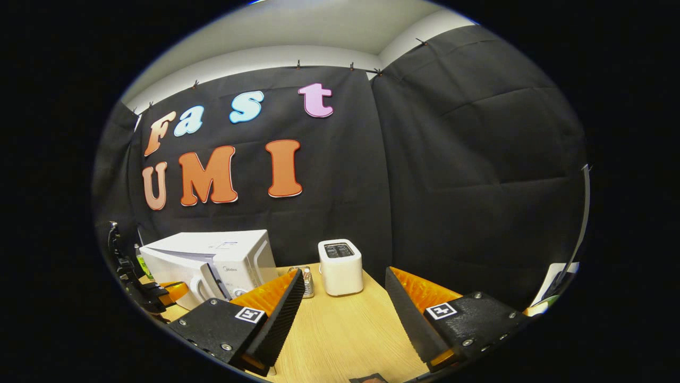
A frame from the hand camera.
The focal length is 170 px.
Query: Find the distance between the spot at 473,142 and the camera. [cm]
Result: 47
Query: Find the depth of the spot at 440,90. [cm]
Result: 53
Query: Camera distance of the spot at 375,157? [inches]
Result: 34
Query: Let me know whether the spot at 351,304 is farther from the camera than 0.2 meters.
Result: Yes
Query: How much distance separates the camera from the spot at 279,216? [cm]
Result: 72
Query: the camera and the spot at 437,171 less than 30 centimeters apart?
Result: No
